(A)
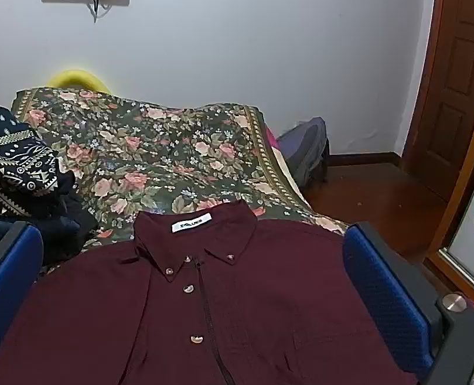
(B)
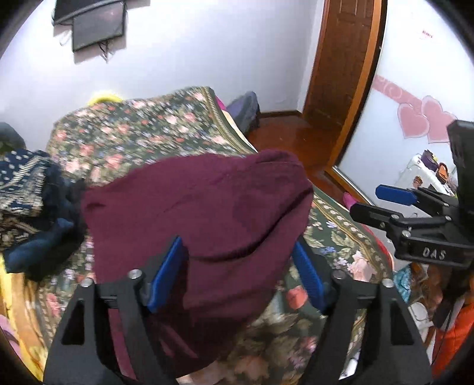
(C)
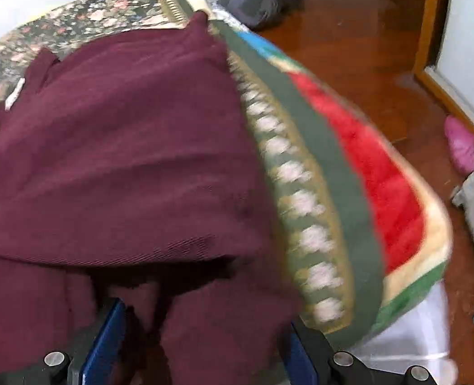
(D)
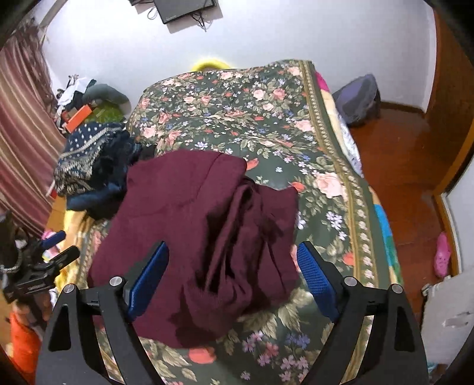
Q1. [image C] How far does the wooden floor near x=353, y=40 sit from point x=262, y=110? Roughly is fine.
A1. About 1324 mm.

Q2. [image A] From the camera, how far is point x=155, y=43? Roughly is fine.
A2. About 1548 mm.

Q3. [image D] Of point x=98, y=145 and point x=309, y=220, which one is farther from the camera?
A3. Point x=98, y=145.

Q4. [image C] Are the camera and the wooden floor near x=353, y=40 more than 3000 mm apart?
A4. No.

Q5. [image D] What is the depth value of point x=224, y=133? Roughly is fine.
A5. About 397 mm.

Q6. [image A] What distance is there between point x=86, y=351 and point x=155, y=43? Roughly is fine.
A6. About 1516 mm.

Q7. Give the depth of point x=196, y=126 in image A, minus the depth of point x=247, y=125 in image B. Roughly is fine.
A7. -481 mm.

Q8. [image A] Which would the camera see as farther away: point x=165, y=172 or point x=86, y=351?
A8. Point x=165, y=172.

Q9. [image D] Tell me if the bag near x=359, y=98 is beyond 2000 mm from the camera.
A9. No.

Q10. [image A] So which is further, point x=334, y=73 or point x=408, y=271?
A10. Point x=334, y=73.

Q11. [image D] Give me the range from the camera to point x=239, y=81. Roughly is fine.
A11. About 561 mm.

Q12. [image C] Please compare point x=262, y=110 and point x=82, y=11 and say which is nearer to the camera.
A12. Point x=262, y=110.

